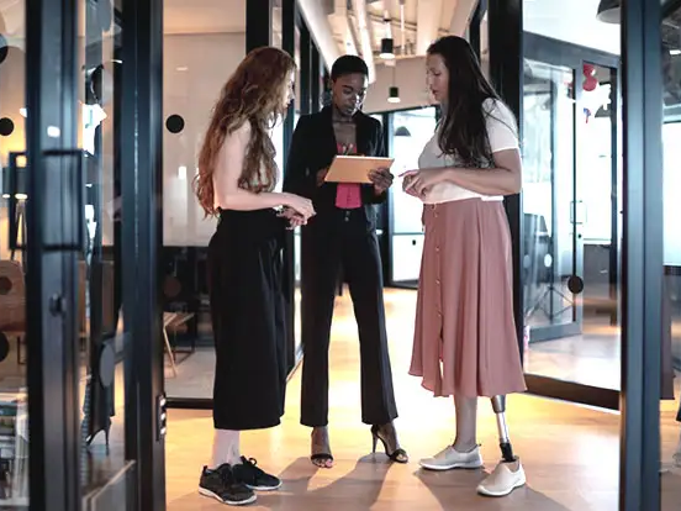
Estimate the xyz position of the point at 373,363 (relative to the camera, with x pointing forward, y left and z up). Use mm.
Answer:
(3112, -132, -435)

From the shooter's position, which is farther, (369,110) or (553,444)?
(369,110)

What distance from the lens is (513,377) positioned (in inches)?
107

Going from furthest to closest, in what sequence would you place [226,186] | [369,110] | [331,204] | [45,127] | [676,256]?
[369,110], [331,204], [226,186], [676,256], [45,127]

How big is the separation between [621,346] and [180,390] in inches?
112

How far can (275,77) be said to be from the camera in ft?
8.52

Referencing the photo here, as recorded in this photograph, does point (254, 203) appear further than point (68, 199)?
Yes

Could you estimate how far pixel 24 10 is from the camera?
1.57 metres

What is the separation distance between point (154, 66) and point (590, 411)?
294 centimetres

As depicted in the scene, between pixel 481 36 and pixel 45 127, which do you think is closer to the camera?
pixel 45 127

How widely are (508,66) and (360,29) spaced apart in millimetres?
4435

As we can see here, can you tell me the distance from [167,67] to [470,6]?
2340 millimetres

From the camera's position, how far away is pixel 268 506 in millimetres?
2655

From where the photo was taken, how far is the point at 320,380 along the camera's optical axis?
311cm

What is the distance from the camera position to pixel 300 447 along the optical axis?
3.37 metres

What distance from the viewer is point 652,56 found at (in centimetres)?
185

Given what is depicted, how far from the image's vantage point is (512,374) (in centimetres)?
272

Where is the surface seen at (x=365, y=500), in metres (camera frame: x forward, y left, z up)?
(2.70, -0.09, -0.86)

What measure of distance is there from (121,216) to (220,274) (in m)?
0.63

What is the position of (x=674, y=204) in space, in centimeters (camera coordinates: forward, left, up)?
(209, -90, 14)

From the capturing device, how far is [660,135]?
1.87m

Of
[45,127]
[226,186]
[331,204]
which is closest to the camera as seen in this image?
[45,127]

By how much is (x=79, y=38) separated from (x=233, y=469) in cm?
168
